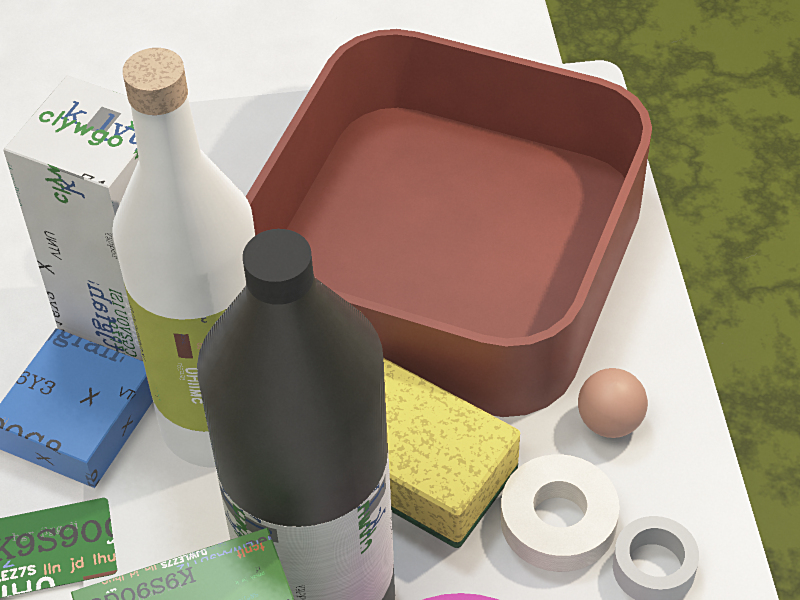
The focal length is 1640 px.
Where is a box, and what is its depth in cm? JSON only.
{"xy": [74, 407], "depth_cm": 100.8}
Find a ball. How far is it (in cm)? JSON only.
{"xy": [612, 402], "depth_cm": 99.0}
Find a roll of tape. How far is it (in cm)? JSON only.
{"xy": [665, 538], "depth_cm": 96.5}
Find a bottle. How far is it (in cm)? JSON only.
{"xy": [176, 246], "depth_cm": 85.9}
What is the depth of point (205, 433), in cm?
98.4
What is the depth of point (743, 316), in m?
1.865
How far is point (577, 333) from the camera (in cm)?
100.9
